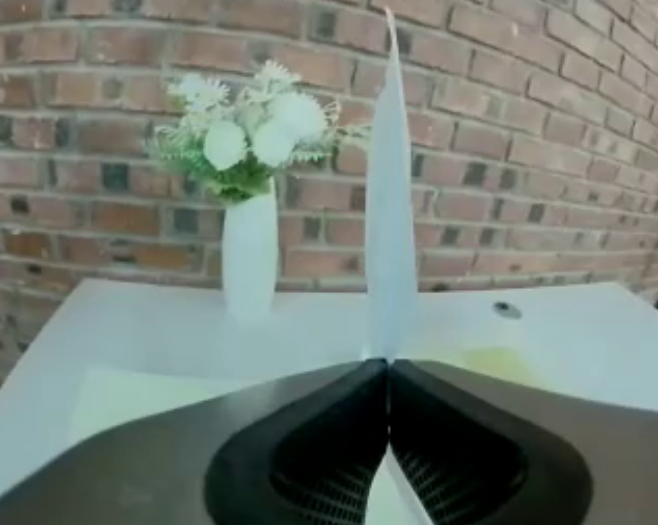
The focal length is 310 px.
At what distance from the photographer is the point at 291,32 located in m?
0.33

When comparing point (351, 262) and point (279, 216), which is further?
point (351, 262)

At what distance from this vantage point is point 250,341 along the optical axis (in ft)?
1.38

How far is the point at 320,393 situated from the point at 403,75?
42.7 centimetres

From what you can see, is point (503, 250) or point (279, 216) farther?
point (503, 250)

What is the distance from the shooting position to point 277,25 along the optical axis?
0.33 m

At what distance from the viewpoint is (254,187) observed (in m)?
0.33

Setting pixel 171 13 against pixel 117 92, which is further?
pixel 117 92

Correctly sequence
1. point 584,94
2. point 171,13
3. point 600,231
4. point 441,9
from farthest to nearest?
point 600,231 → point 584,94 → point 441,9 → point 171,13

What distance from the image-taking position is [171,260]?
1.543 ft

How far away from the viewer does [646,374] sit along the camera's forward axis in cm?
38.0

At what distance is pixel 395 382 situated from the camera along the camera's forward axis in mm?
105

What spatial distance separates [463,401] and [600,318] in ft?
2.31

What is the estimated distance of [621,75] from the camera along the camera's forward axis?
0.40 m

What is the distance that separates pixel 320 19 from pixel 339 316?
0.42 m

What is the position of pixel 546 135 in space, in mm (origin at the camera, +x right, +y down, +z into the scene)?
(396, -223, 456)

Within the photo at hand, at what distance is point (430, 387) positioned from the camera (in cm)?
8.9

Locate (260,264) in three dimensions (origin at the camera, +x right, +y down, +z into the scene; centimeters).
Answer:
(-9.0, 0.4, 41.5)

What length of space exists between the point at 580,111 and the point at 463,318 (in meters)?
0.46

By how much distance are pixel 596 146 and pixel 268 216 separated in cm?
66.3

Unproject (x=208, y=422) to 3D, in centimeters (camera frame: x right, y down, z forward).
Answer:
(-2.9, 3.8, 7.1)

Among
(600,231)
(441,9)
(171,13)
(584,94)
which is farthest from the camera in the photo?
(600,231)

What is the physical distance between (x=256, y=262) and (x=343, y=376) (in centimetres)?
32.4
